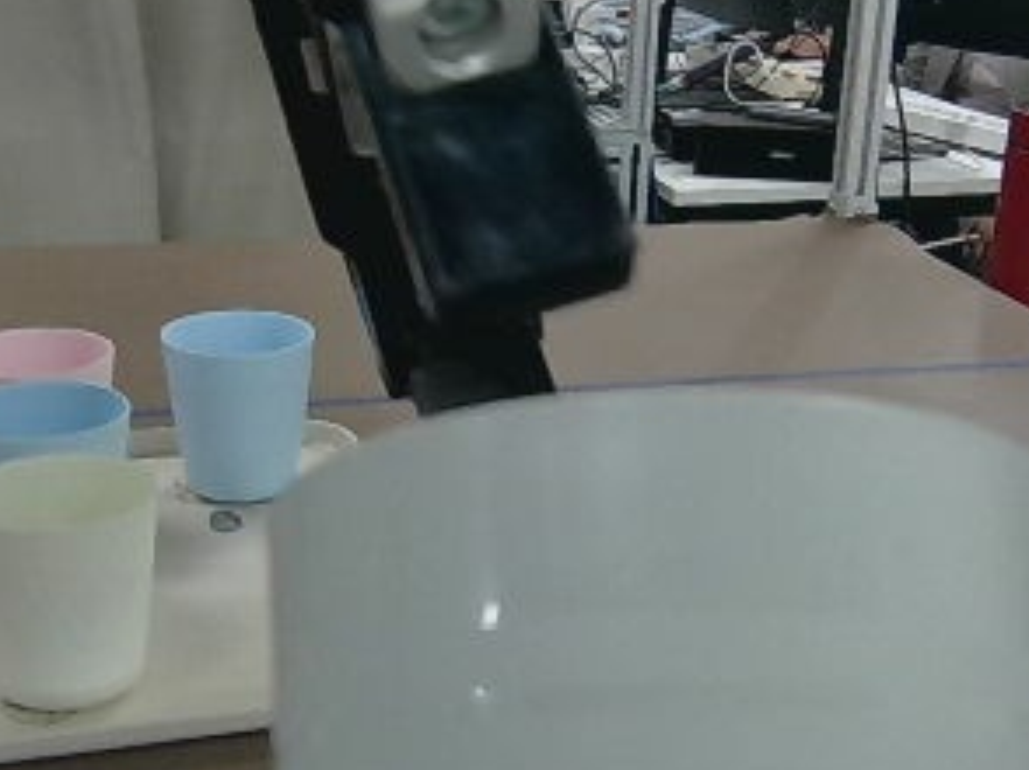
How wide must the gripper open to fit around the pale blue IKEA cup at pixel <239, 369>, in cm? Reply in plain English.
The pale blue IKEA cup at pixel <239, 369> measures 6.6 centimetres across.
Let me know the length of the pale blue IKEA cup at pixel <239, 369>. (Unit: cm) Reply in plain English.
Measured along its longest side, the pale blue IKEA cup at pixel <239, 369> is about 10.4 centimetres.
